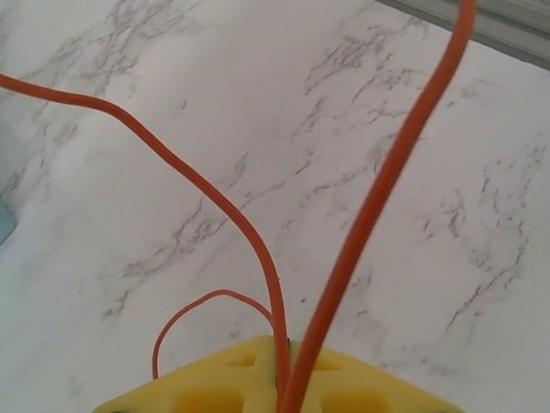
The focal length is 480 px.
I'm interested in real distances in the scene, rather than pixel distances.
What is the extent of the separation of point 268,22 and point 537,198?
0.524 ft

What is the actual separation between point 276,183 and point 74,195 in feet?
0.360

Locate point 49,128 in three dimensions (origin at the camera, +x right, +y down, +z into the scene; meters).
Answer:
(-0.130, -0.045, 0.273)

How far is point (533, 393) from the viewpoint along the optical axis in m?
0.159

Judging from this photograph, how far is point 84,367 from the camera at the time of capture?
0.210 m

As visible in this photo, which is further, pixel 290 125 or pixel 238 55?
pixel 238 55

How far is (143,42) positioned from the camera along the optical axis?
0.276 m

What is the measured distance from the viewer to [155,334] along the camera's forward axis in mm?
206

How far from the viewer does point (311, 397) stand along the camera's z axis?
70 mm

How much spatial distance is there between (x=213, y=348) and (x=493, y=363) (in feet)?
0.344

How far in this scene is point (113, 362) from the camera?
207 mm

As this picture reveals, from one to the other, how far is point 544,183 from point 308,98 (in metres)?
0.108

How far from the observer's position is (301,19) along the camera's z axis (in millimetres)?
248

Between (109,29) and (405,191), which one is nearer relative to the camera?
(405,191)

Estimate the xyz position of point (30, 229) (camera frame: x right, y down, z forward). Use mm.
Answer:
(-126, 12, 248)

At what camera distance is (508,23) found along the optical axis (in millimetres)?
223

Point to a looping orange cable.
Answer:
(407, 130)

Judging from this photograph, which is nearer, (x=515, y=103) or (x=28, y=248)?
(x=515, y=103)
